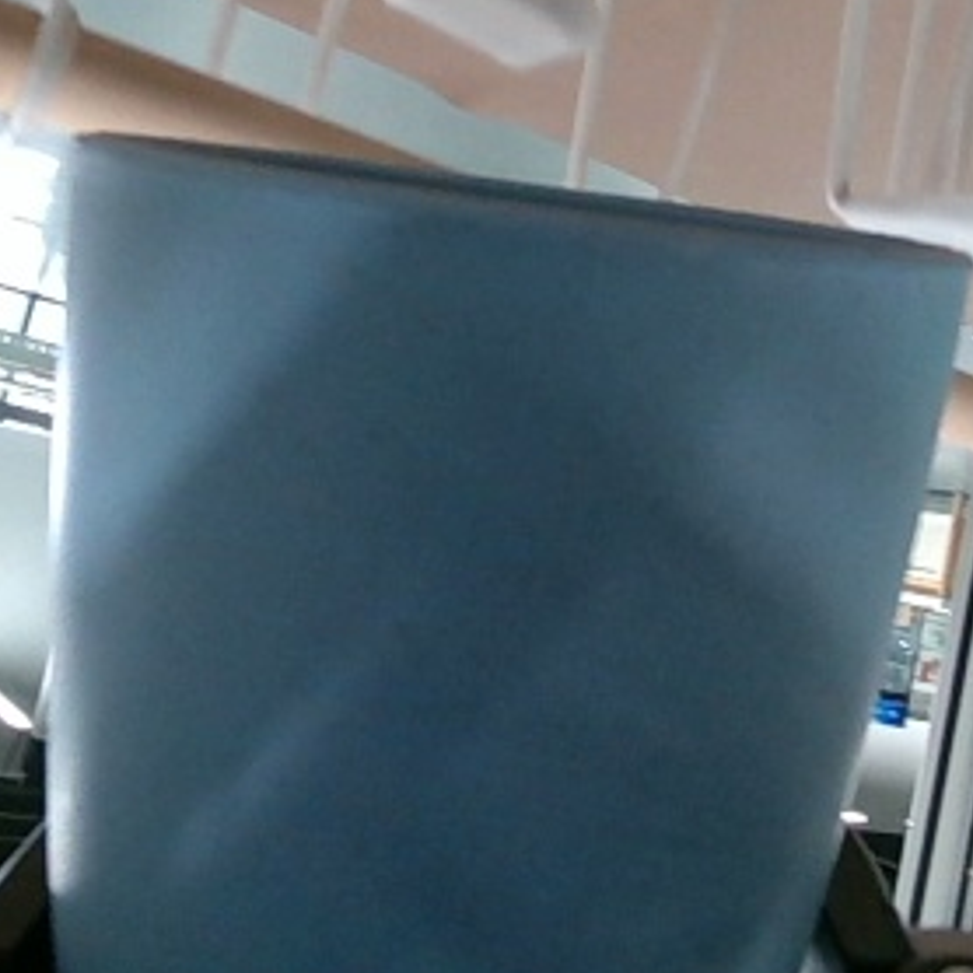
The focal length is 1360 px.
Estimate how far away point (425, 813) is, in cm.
9.5
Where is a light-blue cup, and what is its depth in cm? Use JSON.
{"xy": [488, 502], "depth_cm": 9.0}
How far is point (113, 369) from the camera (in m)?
0.091
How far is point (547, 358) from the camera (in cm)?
8.8
